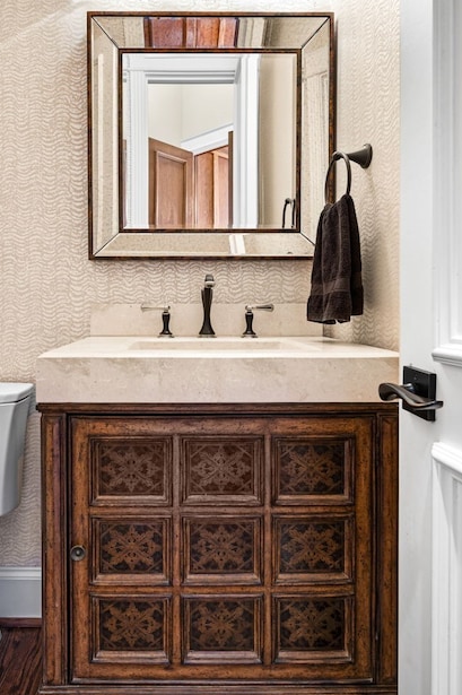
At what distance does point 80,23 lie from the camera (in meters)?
1.71

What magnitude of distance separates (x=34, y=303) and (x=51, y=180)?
0.40m

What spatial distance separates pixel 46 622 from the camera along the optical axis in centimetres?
118

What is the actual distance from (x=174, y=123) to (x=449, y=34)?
117cm

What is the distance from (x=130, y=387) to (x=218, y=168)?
904mm

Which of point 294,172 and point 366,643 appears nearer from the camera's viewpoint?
point 366,643

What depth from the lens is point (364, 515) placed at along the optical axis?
124cm

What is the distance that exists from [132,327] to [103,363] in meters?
0.66

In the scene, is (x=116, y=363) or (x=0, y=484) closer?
(x=116, y=363)

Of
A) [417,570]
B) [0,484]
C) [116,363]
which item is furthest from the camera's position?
[0,484]

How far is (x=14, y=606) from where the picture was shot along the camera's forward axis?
181 centimetres

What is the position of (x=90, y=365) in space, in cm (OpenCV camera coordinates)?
(-29, 4, 115)

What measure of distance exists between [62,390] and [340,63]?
4.33ft

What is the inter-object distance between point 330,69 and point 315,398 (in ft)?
3.65

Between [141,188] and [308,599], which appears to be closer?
[308,599]

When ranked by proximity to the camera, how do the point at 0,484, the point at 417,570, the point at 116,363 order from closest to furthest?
the point at 417,570
the point at 116,363
the point at 0,484

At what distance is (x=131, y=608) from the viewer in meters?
1.21

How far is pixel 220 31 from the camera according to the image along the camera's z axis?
5.68ft

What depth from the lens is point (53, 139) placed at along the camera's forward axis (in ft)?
5.69

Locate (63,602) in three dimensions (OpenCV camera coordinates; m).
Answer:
(-0.35, 0.52, 1.18)

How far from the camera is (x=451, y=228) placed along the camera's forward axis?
29.4 inches

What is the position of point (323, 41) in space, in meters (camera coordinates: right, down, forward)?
(0.29, -0.95, 1.74)

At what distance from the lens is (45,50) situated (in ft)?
5.59
